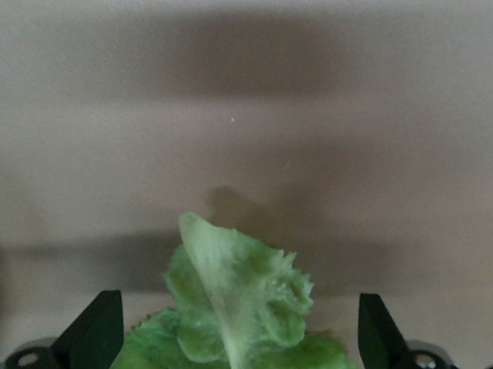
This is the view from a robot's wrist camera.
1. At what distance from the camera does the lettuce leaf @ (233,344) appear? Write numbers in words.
six inches
